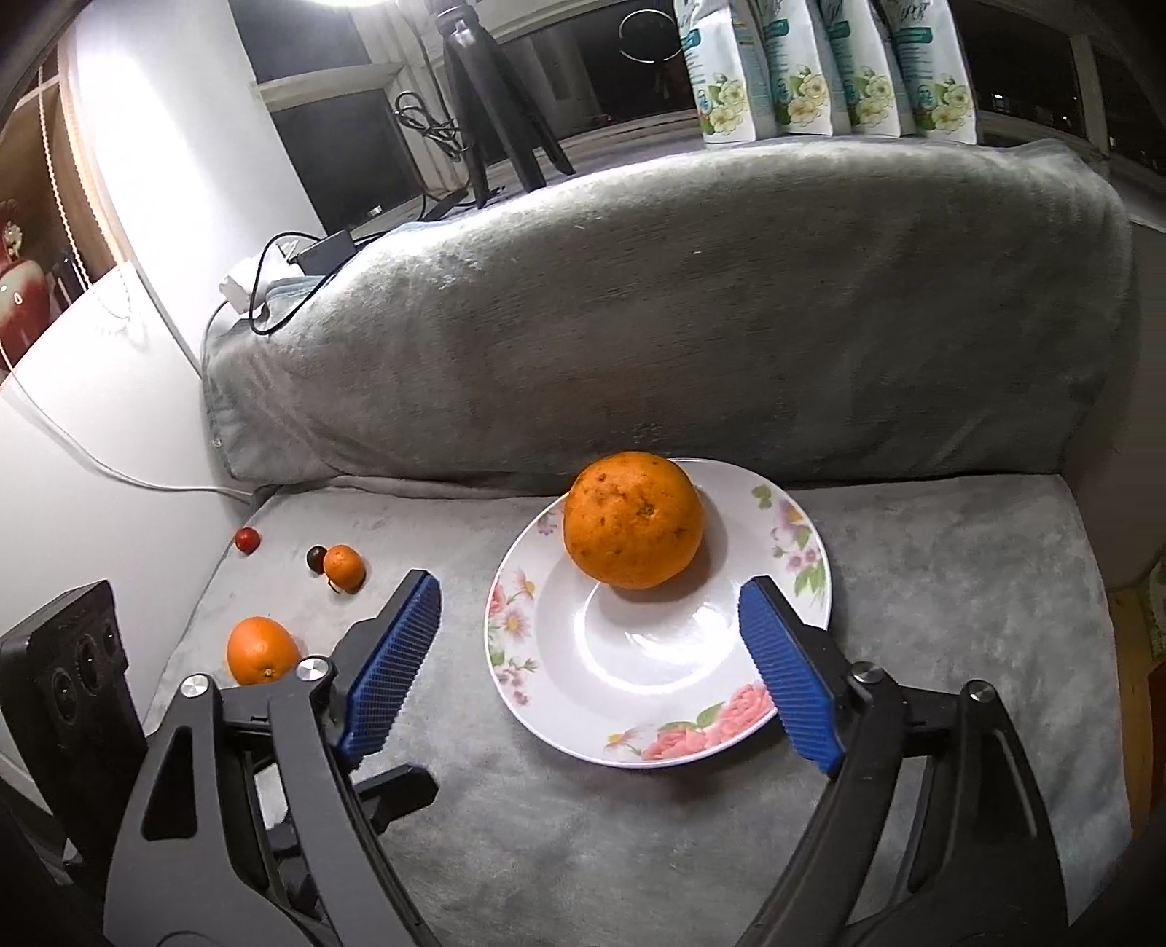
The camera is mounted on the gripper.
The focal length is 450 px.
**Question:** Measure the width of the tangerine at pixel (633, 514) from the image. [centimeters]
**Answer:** 7.2 cm.

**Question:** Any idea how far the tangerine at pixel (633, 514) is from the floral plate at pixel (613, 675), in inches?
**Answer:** 3.4 in.

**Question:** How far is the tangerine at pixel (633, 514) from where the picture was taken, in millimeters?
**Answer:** 212 mm.

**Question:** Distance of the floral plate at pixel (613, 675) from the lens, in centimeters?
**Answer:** 21.2 cm.

